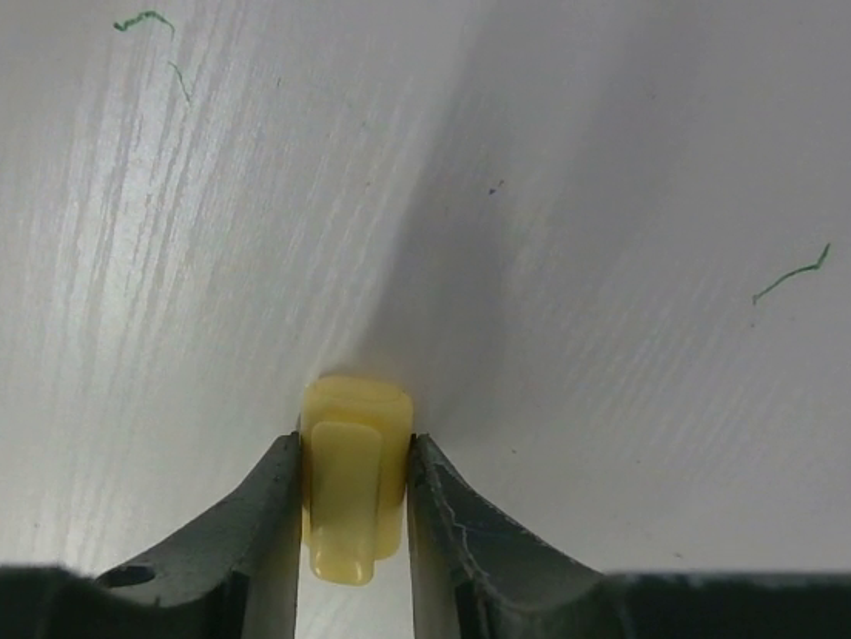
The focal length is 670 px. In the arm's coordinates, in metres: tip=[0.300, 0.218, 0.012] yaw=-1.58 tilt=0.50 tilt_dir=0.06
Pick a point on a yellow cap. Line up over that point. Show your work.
Yellow cap: pixel (358, 412)
Spot straight below the gripper: (354, 447)
Offset right in the image ≈ 0.001 m
Offset up in the image ≈ 0.014 m
Image right, in the arm's axes = (cos(yaw), sin(yaw)) = (cos(-1.58), sin(-1.58)) = (-0.009, -1.000)
Image up, in the arm's axes = (-sin(yaw), cos(yaw)) = (1.000, -0.009)
Move = offset right · image right + offset up · image up = 0.001 · (-0.009, -1.000) + 0.014 · (1.000, -0.009) = (0.014, -0.001) m
New position = tip + move = (0.300, 0.218) + (0.014, -0.001) = (0.314, 0.217) m
Length of the move = √(0.014² + (-0.001)²) = 0.014 m
Lined up before moving (within 0.02 m)? 0.014 < 0.02, so yes
